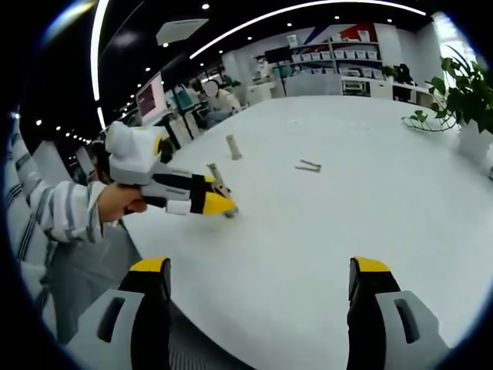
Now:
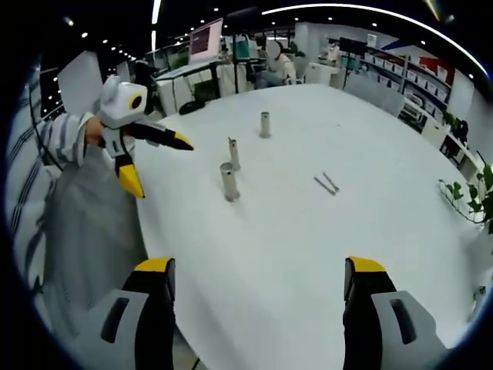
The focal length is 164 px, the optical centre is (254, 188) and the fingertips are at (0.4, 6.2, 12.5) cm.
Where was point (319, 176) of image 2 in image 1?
[299, 164]
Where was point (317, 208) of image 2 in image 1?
[310, 187]
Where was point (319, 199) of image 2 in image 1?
[307, 180]
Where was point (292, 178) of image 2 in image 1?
[276, 176]
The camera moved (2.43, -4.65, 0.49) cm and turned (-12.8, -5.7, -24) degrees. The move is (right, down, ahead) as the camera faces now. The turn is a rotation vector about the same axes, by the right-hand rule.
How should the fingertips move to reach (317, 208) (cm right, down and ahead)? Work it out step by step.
Same point in image 1: (310, 187)
Lens distortion: small
With the camera's turn undone = (310, 187) rotated by (12.8, 5.7, 24) degrees = (332, 178)
Shift in y = 178 - 208 = -30 px
Pixels from centre = 178 - 188 = -10 px
Depth = (focal length × move down - pixels from centre × move ahead) / shift = (164 × (-4.65) - (-10) × 0.49) / (-30) = (-762.6 - (-4.9)) / (-30) = -757.7 / (-30) = 25.3 cm
Right of the camera ≈ 10.3 cm
Down from the camera ≈ 3.3 cm
From the fingertips = (right, down, depth) - fingertips = (10.3, 3.3, 25.3) - (0.4, 6.2, 12.5) = (9.9, -2.9, 12.8) cm
If I closed now, would that point be between the fingertips? no
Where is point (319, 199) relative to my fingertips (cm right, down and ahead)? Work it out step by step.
Same point in image 1: (307, 180)
Lens distortion: small
With the camera's turn undone = (307, 180) rotated by (12.8, 5.7, 24) degrees = (333, 170)
Shift in y = 170 - 199 = -29 px
Pixels from centre = 170 - 188 = -18 px
Depth = (focal length × move down - pixels from centre × move ahead) / shift = (164 × (-4.65) - (-18) × 0.49) / (-29) = (-762.6 - (-8.82)) / (-29) = -753.78 / (-29) = 26.0 cm
Right of the camera ≈ 10.9 cm
Down from the camera ≈ 1.9 cm
From the fingertips = (right, down, depth) - fingertips = (10.9, 1.9, 26.0) - (0.4, 6.2, 12.5) = (10.5, -4.3, 13.5) cm
If I closed now, would that point be between the fingertips? no
